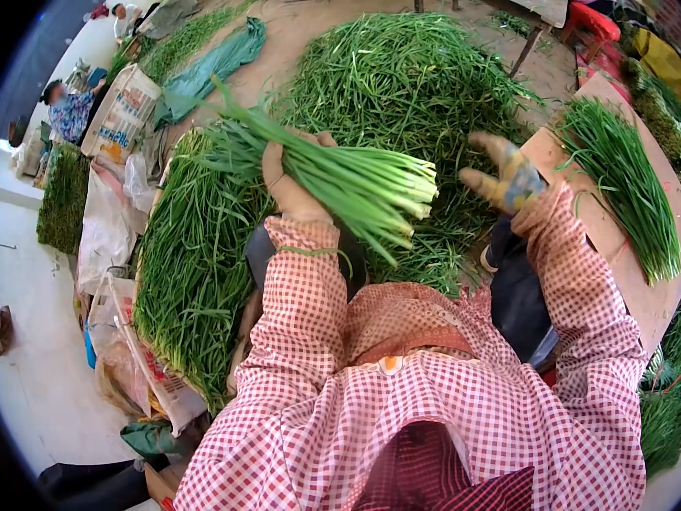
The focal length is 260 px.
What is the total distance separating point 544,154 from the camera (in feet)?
1.121

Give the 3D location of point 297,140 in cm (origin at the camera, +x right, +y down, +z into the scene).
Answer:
(-5.4, -13.7, 29.1)

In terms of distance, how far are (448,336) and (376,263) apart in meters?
0.492

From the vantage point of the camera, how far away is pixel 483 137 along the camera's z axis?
0.286 meters

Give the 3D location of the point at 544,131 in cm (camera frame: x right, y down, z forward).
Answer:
(37.9, -23.7, 33.8)

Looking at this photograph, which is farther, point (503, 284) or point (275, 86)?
point (275, 86)

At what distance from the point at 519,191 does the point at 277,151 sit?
0.294 metres

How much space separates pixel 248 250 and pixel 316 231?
0.543ft

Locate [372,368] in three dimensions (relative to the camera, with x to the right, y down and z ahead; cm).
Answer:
(3.2, 12.2, 26.3)

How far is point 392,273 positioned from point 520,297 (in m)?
0.457

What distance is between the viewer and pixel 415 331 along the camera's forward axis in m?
0.332

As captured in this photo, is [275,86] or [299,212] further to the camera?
[275,86]

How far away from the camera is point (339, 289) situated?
33.9 centimetres

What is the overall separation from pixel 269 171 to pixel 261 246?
0.444 feet

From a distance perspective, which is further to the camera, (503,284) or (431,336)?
(503,284)

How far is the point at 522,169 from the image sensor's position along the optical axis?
0.800 feet

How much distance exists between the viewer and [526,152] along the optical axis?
350 mm

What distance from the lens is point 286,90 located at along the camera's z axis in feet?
3.160

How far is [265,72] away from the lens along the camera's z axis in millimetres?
1027

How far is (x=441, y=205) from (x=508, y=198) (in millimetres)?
522

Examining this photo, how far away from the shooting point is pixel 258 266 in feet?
1.312
